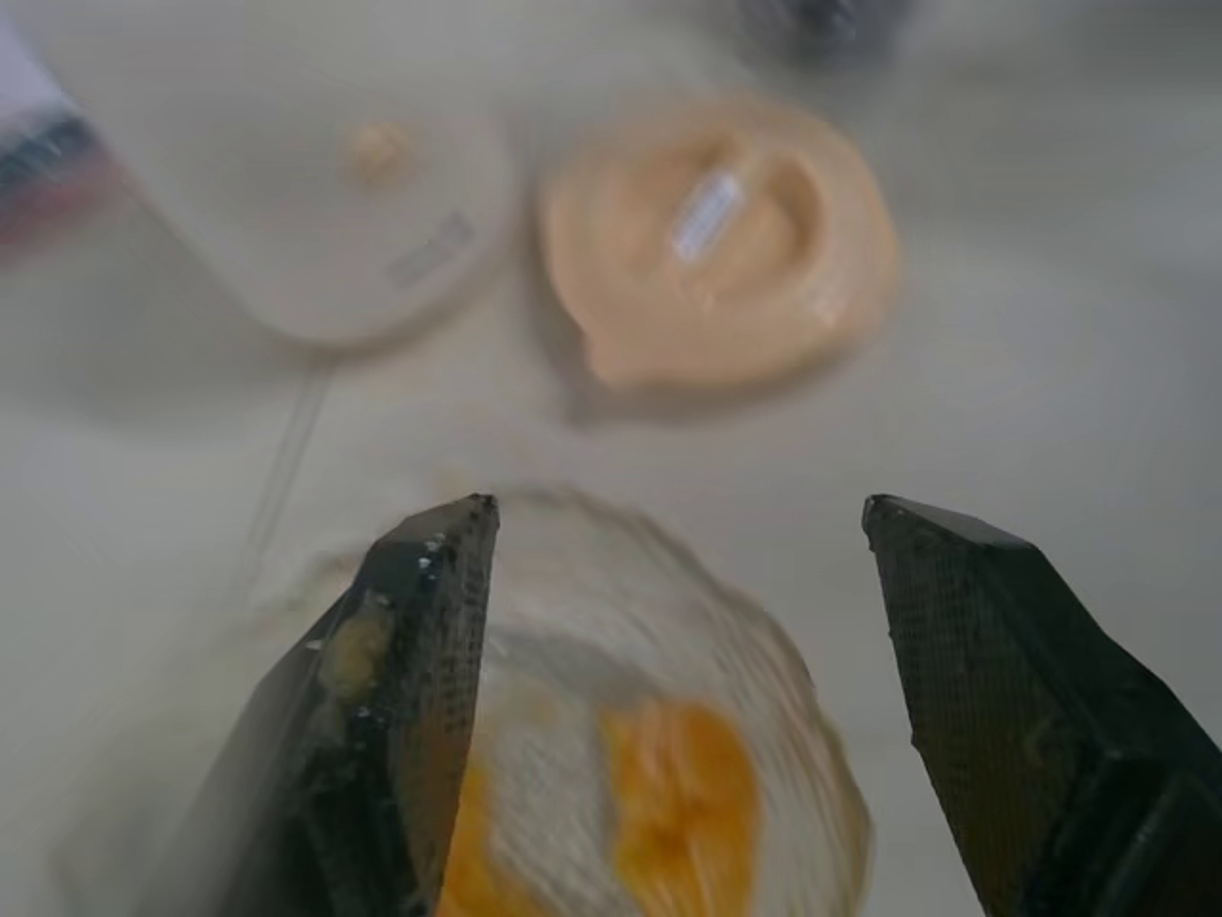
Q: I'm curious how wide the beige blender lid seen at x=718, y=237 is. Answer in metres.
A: 0.131 metres
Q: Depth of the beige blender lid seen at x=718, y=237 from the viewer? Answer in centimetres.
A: 28.7 centimetres
